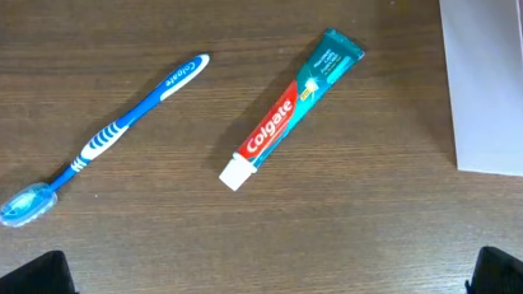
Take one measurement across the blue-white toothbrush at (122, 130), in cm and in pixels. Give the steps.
True span ~ 17.9 cm
Endpoints: (4, 223), (205, 67)
Span in pixels = sqrt((205 - 4)**2 + (223 - 67)**2) = 254 px
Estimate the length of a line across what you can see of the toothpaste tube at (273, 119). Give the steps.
True span ~ 14.4 cm
Endpoints: (220, 177), (348, 39)
Span in pixels = sqrt((348 - 220)**2 + (177 - 39)**2) = 188 px
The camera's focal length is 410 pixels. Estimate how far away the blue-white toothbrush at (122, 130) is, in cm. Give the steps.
Distance from the camera = focal length * true span / span in pixels = 410 * 17.9 / 254 = 28.9 cm
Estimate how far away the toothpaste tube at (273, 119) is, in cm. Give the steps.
Distance from the camera = focal length * true span / span in pixels = 410 * 14.4 / 188 = 31.4 cm
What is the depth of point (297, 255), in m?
0.316
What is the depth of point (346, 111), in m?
0.325
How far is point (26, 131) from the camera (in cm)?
30.7
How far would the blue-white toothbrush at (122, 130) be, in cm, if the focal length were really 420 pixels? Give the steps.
Distance from the camera = focal length * true span / span in pixels = 420 * 17.9 / 254 = 29.6 cm
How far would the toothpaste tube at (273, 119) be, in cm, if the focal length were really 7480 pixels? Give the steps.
Distance from the camera = focal length * true span / span in pixels = 7480 * 14.4 / 188 = 572.9 cm
